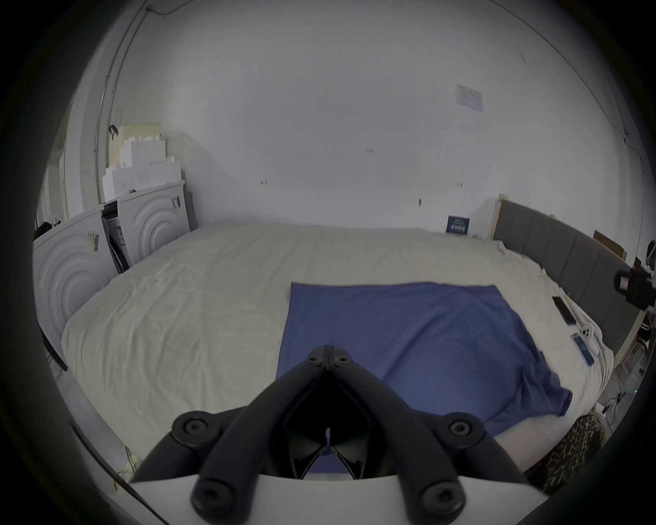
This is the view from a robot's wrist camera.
What's the camera depth reading for the shirt at pixel <408, 336>?
A: 126 mm
B: 378 mm
C: 262 mm
D: 182 mm
-> B
Could you estimate how far pixel <237, 359> is from the camera?
A: 605 mm
B: 318 mm
-> B
Less than 200 mm from the camera: is that where pixel <450, 299> is?
A: Yes
B: No
-> B
Guess how far pixel <446, 410> is from the lens.
A: 220 mm
B: 50 mm
C: 134 mm
D: 82 mm
-> A
